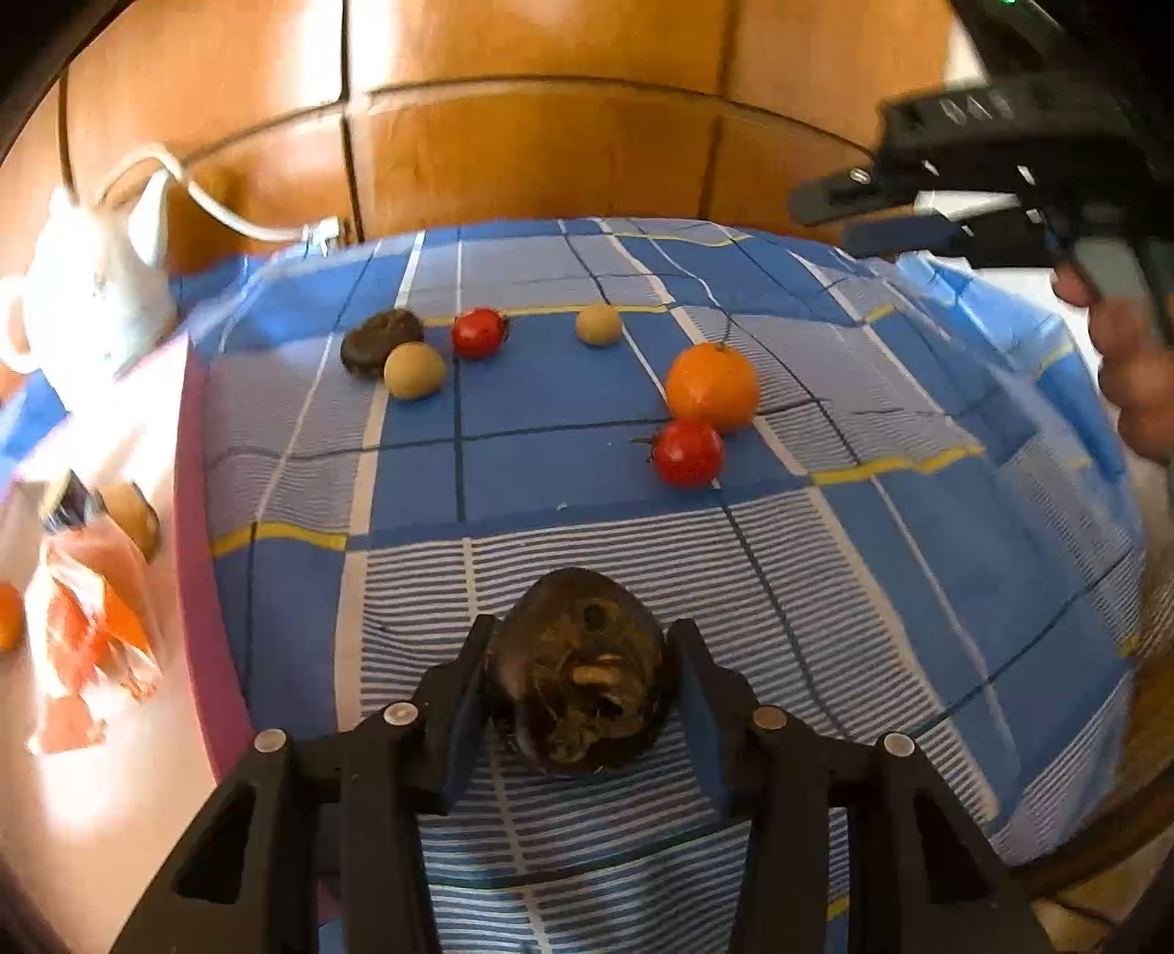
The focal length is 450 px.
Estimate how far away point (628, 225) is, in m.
0.377
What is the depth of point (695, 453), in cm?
15.4
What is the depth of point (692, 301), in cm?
27.6
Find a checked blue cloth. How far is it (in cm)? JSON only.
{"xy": [918, 588], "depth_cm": 13.8}
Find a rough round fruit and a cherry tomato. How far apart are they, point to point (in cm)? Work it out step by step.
Rough round fruit: pixel (580, 672), depth ≈ 8.9 cm
Cherry tomato: pixel (688, 452), depth ≈ 15.4 cm
Gap in the image plane ≈ 6.6 cm
Depth gap = 15.4 − 8.9 = 6.5 cm
Straight-line distance = √(gap in the image plane² + depth gap²) = √(6.6² + 6.5²) = 9.3 cm
